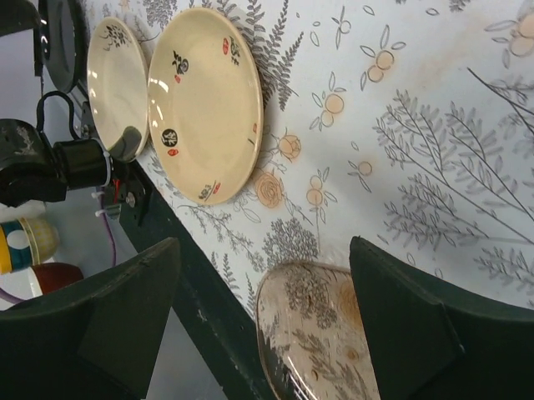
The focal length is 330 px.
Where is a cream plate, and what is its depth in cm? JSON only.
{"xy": [118, 70], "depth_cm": 37.2}
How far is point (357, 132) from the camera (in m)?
0.189
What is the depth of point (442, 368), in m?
0.071
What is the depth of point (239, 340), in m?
0.316
